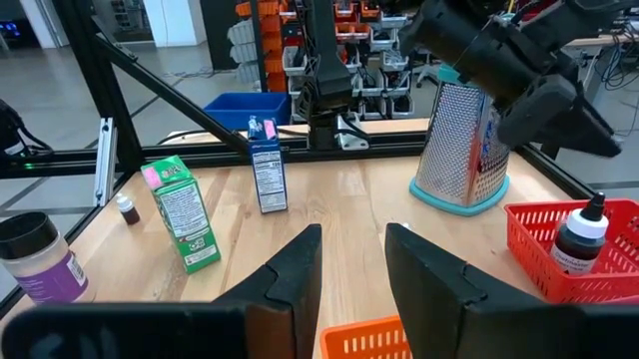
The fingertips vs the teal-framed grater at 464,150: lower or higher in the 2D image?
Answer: lower
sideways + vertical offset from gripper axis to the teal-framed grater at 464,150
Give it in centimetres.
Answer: 17.7 to the right, then 5.6 down
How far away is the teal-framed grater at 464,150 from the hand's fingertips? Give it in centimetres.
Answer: 36.7
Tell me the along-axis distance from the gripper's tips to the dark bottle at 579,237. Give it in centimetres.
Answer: 15.8
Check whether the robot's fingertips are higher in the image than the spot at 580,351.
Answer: yes
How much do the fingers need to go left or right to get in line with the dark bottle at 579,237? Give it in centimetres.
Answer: 22.3 to the right
